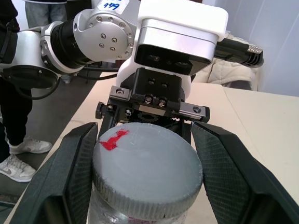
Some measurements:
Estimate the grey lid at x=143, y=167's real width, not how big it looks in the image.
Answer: Around 4.4 cm.
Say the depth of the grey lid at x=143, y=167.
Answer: Around 8.0 cm.
